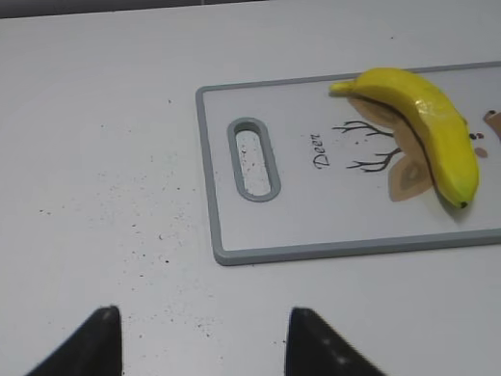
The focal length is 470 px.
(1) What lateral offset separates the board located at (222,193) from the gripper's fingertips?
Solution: That's 0.020 meters right.
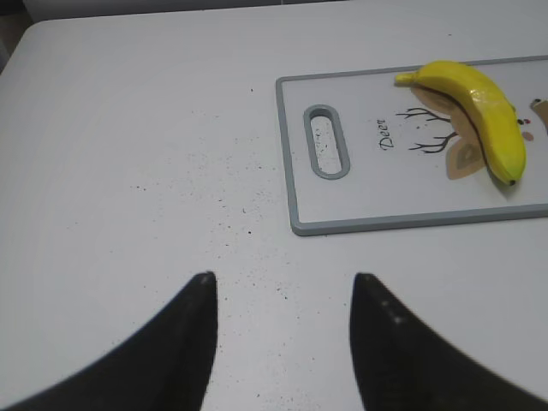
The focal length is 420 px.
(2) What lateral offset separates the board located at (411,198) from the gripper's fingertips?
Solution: That's 0.123 meters right.
